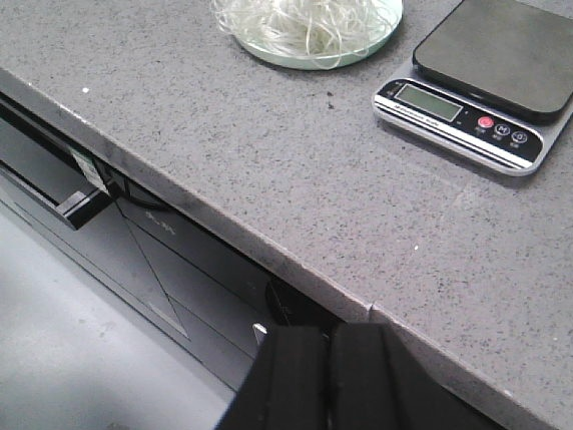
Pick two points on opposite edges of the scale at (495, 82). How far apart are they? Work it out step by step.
True span ≈ 14.1 cm
Opposite edges: (420, 44), (572, 112)
Apparent span = √((572 - 420)² + (112 - 44)²) = 167 px
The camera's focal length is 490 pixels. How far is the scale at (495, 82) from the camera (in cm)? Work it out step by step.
Distance = focal length · true span / apparent span = 490 · 14.1 / 167 = 41.4 cm
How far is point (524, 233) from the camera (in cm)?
36.6
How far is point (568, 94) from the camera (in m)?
0.403
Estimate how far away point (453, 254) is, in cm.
35.6
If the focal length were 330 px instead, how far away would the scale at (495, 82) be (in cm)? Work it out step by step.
Distance = focal length · true span / apparent span = 330 · 14.1 / 167 = 27.9 cm
